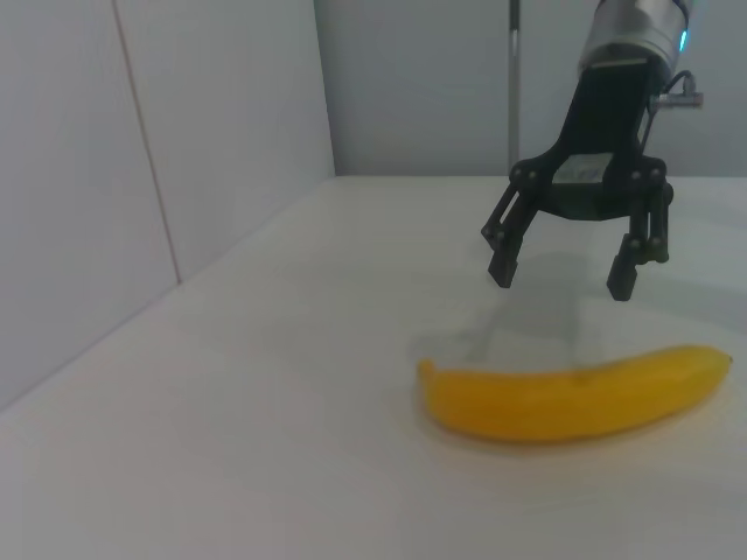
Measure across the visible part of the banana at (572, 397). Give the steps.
Actual size: about 16.9 cm
Opposite edges: (425, 406), (715, 389)
Size in pixels = sqrt((715 - 425)^2 + (406 - 389)^2) = 290 px
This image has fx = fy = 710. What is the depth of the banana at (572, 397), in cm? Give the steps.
Distance = focal length * actual size / size in pixels = 710 * 16.9 / 290 = 41.4 cm
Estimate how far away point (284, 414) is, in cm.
45.2
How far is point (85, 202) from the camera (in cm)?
53.7
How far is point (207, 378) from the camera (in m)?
0.503
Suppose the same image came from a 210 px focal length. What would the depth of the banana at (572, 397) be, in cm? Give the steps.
Distance = focal length * actual size / size in pixels = 210 * 16.9 / 290 = 12.2 cm
